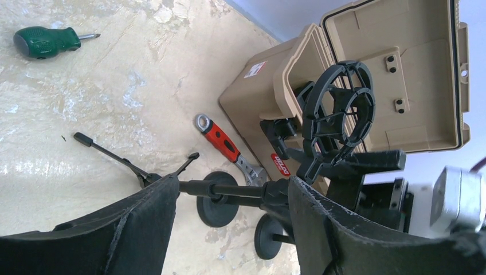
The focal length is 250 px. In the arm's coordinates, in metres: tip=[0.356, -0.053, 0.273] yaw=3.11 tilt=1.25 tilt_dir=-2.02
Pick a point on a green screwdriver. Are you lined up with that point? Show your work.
Green screwdriver: at (39, 41)
Spot straight below the gripper: (80, 185)
Gap right in the picture: about -0.070 m
Gap up in the picture: about 0.152 m
Picture right, in the arm's axes = (cos(yaw), sin(yaw)) = (cos(3.11), sin(3.11)) = (-1.000, 0.032)
Picture up, in the arm's axes = (-sin(yaw), cos(yaw)) = (-0.032, -1.000)
Move = gap right * picture right + gap up * picture up = -0.070 * (-1.000, 0.032) + 0.152 * (-0.032, -1.000) = (0.065, -0.154) m
Target = tip + move = (0.356, -0.053) + (0.065, -0.154) = (0.421, -0.207) m
Length of the move = sqrt(0.065^2 + (-0.154)^2) = 0.167 m
Lined up (within 0.02 m)? 0.167 >= 0.02, so no
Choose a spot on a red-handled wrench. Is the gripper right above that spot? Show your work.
Red-handled wrench: at (255, 173)
Spot straight below the gripper: (80, 185)
Gap right in the picture: about 0.358 m
Gap up in the picture: about 0.036 m
Picture right, in the arm's axes = (cos(yaw), sin(yaw)) = (cos(3.11), sin(3.11)) = (-1.000, 0.032)
Picture up, in the arm's axes = (-sin(yaw), cos(yaw)) = (-0.032, -1.000)
Move = gap right * picture right + gap up * picture up = 0.358 * (-1.000, 0.032) + 0.036 * (-0.032, -1.000) = (-0.359, -0.025) m
Target = tip + move = (0.356, -0.053) + (-0.359, -0.025) = (-0.003, -0.078) m
Length of the move = sqrt((-0.359)^2 + (-0.025)^2) = 0.360 m
Lined up (within 0.02 m)? 0.360 >= 0.02, so no
